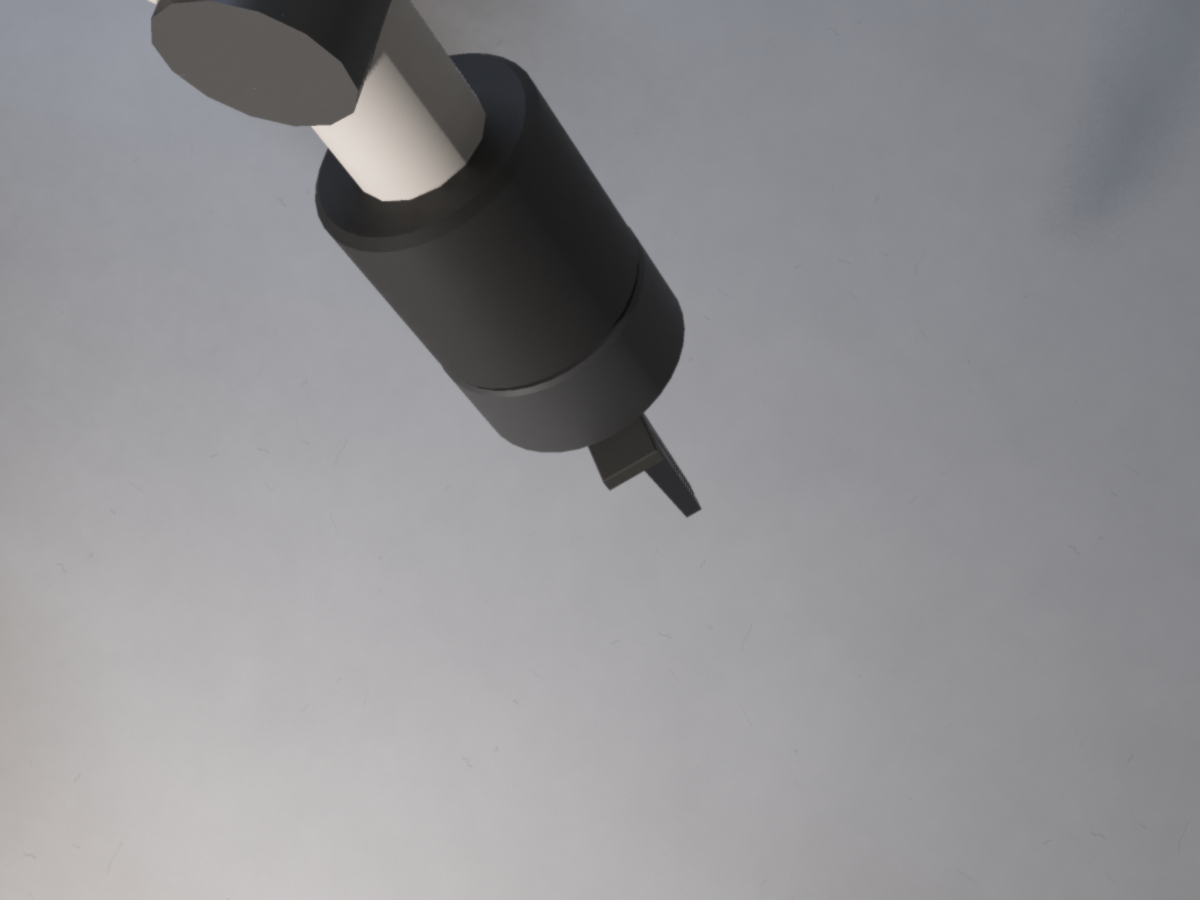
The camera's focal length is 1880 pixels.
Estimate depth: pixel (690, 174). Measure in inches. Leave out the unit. 37.1
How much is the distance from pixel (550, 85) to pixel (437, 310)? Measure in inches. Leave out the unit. 17.1
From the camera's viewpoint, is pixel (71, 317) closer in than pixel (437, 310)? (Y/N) N
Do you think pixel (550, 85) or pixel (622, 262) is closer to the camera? pixel (622, 262)
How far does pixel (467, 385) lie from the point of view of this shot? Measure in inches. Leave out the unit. 23.3
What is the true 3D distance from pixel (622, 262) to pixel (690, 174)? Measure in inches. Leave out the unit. 14.9
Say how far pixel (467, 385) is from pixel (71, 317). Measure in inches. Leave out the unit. 15.3
